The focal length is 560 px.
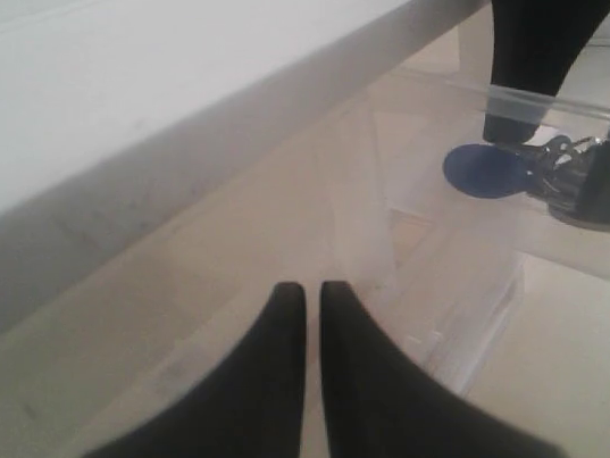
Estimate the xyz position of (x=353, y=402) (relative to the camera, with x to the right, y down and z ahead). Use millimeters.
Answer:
(6, 21, 70)

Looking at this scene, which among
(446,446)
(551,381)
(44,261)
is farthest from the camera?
(551,381)

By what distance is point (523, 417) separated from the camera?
1.014ft

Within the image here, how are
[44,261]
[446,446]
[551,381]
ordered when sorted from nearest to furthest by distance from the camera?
1. [446,446]
2. [44,261]
3. [551,381]

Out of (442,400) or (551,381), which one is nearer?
(442,400)

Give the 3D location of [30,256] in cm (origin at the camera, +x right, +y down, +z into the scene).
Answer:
(-4.0, 0.4, 8.2)

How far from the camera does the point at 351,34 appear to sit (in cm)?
14.3

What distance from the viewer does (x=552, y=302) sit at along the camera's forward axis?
1.220ft

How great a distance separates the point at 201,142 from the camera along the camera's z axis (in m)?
0.105

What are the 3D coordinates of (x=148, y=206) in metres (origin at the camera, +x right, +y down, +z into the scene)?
(-0.027, -0.004, 0.097)

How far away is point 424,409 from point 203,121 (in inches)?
2.58

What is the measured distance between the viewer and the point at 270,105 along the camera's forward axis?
0.396 ft

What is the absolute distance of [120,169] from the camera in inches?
3.60

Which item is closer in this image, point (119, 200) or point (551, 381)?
point (119, 200)

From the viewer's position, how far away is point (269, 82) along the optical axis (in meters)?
0.119

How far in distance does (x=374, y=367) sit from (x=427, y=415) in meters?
0.015

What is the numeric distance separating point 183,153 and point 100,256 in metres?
0.023

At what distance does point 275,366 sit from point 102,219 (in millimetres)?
36

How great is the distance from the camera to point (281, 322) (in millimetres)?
93

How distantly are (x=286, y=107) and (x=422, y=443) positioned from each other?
8.6cm

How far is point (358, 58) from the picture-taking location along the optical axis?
0.148 meters
